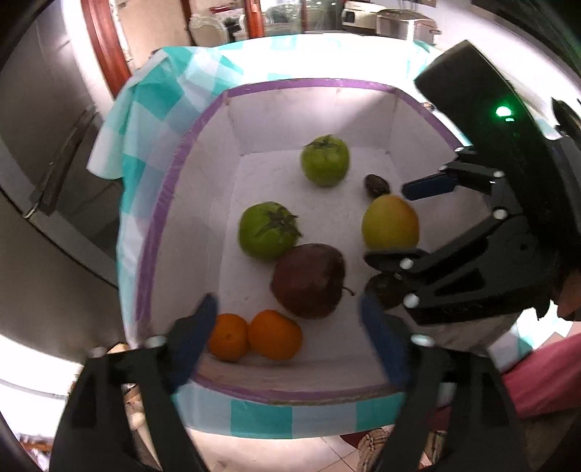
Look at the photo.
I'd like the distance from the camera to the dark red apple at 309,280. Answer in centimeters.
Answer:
15.9 centimeters
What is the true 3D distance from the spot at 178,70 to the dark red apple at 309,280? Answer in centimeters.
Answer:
29.1 centimeters
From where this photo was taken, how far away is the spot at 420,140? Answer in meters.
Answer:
0.216 meters
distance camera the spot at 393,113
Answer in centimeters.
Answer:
25.9 centimeters
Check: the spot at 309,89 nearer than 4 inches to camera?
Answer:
no
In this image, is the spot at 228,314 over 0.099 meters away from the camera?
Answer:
yes
